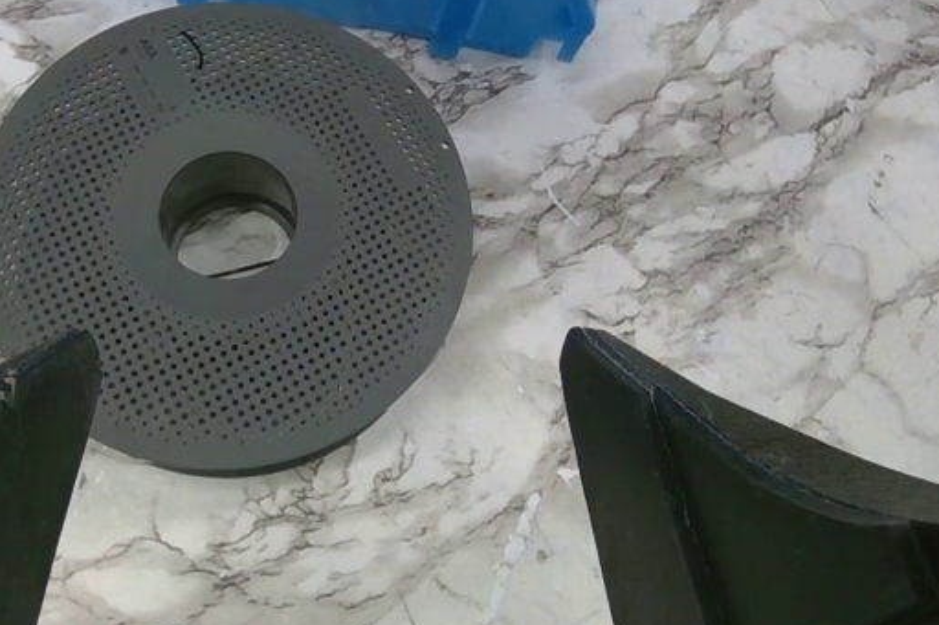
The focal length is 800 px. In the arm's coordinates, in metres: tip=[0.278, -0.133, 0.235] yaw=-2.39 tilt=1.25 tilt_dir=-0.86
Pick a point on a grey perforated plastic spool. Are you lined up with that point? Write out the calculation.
Grey perforated plastic spool: at (259, 361)
Spot straight below the gripper: (305, 453)
Offset right in the image ≈ -0.018 m
Offset up in the image ≈ 0.035 m
Image right, in the arm's axes = (cos(yaw), sin(yaw)) = (cos(-2.39), sin(-2.39)) = (-0.731, -0.683)
Image up, in the arm's axes = (-sin(yaw), cos(yaw)) = (0.683, -0.731)
Move = offset right × image right + offset up × image up = -0.018 × (-0.731, -0.683) + 0.035 × (0.683, -0.731) = (0.037, -0.013) m
Goal = tip + move = (0.278, -0.133) + (0.037, -0.013) = (0.315, -0.146) m
Length of the move = √(0.037² + (-0.013)²) = 0.039 m
Lined up (within 0.02 m)? 0.039 ≥ 0.02, so no
